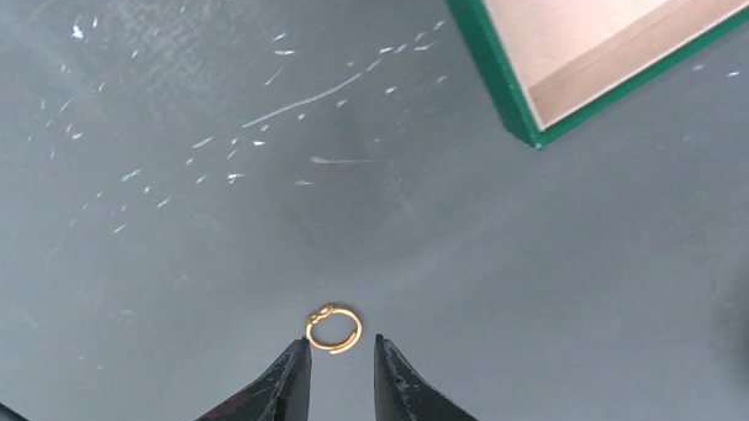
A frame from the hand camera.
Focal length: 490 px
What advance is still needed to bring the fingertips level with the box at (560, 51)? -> 6 cm
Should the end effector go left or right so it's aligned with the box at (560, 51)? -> right
